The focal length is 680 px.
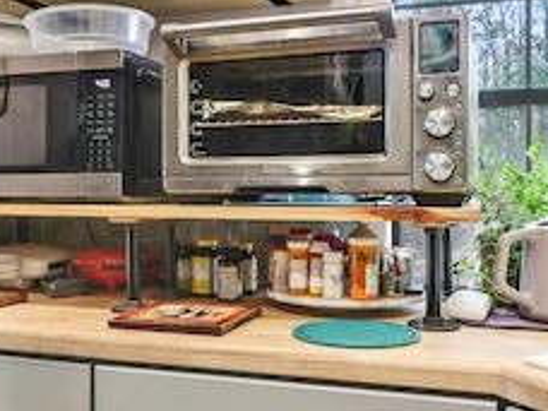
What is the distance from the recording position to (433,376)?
107 cm

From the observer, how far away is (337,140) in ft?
4.63

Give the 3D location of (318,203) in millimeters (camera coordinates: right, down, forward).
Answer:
(92, -7, 1516)

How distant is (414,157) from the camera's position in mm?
1334

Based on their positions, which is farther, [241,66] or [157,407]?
[241,66]

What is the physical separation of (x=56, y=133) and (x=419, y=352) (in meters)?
0.96

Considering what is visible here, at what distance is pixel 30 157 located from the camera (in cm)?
160

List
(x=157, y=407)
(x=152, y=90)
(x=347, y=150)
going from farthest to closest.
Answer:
(x=152, y=90) > (x=347, y=150) > (x=157, y=407)

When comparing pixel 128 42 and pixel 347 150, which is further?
pixel 128 42

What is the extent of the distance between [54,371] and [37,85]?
711mm

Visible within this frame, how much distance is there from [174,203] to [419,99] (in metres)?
0.60

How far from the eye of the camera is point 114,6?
186 cm

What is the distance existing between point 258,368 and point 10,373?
487 millimetres

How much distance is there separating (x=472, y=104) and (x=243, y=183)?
0.48 m

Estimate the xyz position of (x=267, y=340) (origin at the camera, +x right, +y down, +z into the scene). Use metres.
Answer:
(-0.02, 0.24, 1.24)

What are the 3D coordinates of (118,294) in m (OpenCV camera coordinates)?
(-0.42, 0.24, 1.79)

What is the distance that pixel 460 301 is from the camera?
1.42 m

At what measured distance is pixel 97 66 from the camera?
154 cm

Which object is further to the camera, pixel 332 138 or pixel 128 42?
pixel 128 42

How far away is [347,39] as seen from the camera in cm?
140

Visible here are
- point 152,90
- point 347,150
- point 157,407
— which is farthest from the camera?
point 152,90

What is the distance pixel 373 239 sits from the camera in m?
1.52

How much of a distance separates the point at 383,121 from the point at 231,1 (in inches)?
29.4
